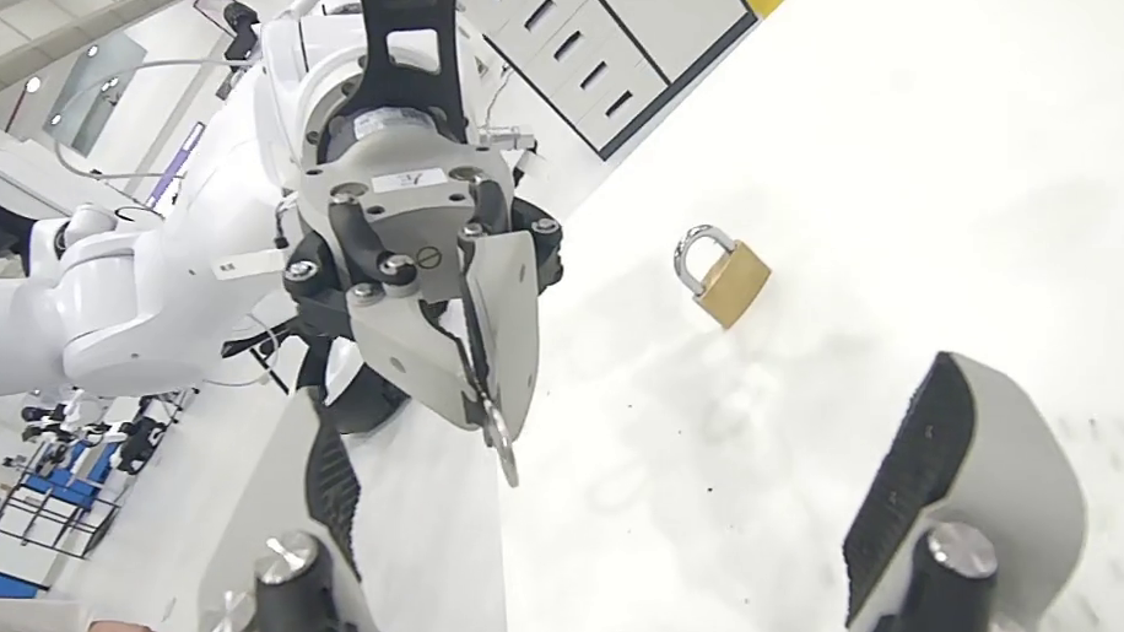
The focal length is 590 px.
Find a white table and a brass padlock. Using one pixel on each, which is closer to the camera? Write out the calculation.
White table: at (1017, 106), depth ~ 28.2 cm
Brass padlock: at (723, 277), depth ~ 34.4 cm
Comparison: 28.2 < 34.4
Closer to the camera: white table
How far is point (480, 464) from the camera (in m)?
1.959
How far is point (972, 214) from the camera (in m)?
0.273
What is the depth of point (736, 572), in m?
0.274
